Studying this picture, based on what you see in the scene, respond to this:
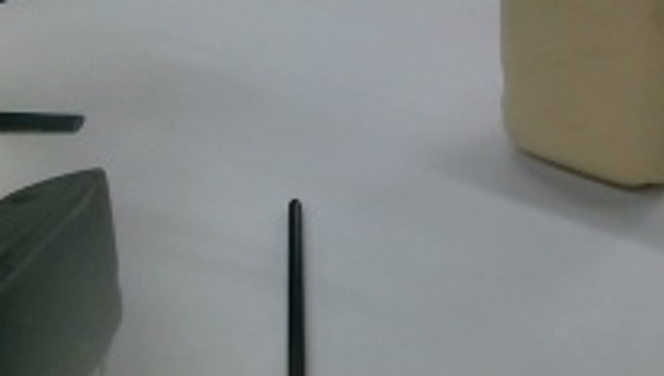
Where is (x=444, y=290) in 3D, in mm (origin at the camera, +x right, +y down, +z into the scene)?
(41, 36, 250)

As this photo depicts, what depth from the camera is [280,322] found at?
249mm

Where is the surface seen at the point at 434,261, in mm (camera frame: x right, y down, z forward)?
(39, 28, 263)

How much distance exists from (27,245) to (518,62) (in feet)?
0.794

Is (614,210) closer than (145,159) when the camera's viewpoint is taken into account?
Yes

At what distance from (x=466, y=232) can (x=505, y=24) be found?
87 millimetres

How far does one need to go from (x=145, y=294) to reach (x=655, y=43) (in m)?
0.208

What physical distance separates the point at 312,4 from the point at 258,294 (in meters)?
0.296

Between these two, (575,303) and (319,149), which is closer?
(575,303)

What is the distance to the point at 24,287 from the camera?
7.2cm

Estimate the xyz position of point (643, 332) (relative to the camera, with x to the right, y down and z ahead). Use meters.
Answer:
(0.101, 0.047, 0.221)

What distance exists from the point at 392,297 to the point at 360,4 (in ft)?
0.967

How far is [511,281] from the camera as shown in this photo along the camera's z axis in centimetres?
24.9

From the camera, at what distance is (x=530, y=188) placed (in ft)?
0.955

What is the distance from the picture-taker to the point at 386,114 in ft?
1.177

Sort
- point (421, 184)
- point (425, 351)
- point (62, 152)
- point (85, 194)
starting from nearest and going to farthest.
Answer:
point (85, 194)
point (425, 351)
point (421, 184)
point (62, 152)

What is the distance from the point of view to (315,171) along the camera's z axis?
12.78 inches

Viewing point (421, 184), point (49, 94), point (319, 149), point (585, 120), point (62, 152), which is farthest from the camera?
point (49, 94)

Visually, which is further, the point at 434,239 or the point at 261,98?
the point at 261,98

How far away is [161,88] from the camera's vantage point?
41.9 centimetres

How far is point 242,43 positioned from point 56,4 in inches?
8.04

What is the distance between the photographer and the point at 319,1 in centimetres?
50.6

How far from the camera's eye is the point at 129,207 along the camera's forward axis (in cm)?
32.1
